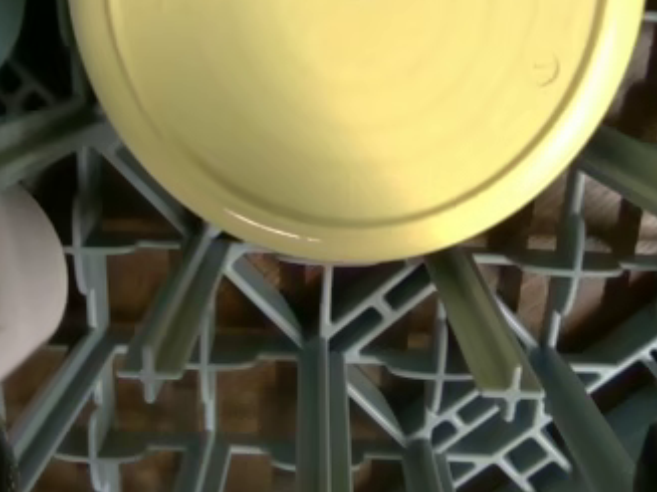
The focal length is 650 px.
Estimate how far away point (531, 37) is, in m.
0.11
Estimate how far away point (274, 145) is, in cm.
11.6
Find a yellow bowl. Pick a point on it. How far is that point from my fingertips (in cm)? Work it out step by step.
Where the fingertips would meet: pixel (320, 451), depth ~ 9.5 cm
Yellow bowl: pixel (356, 13), depth ~ 10.9 cm
Ahead = object depth - fingertip depth = 10.9 - 9.5 = 1.4 cm
Right of the fingertips ~ 0.6 cm
Down from the fingertips ~ -6.8 cm
Distance = sqrt(ahead**2 + right**2 + down**2) = sqrt(1.4**2 + 0.6**2 + (-6.8)**2) = 7.0 cm
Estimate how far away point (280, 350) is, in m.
0.21
